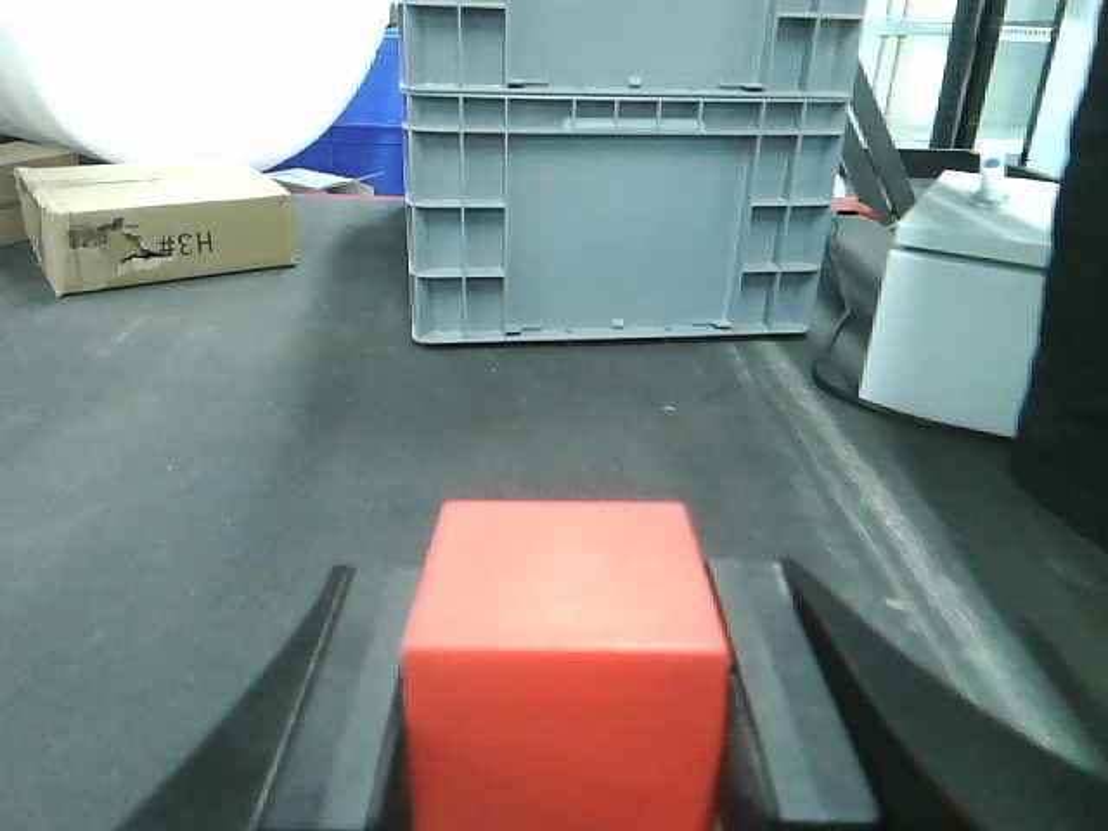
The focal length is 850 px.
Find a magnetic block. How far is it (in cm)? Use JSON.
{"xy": [566, 665], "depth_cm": 8.8}
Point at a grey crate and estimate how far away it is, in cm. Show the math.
Location: (615, 173)
Opposite edges: (409, 219), (828, 219)
Span in pixels = 828 - 409 = 419 px
Real span ≈ 38.4 cm
Distance from the camera = focal length · real span / span in pixels = 850 · 38.4 / 419 = 77.9 cm
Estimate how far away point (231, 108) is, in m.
1.20
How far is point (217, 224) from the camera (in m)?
0.95
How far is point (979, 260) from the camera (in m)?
0.63
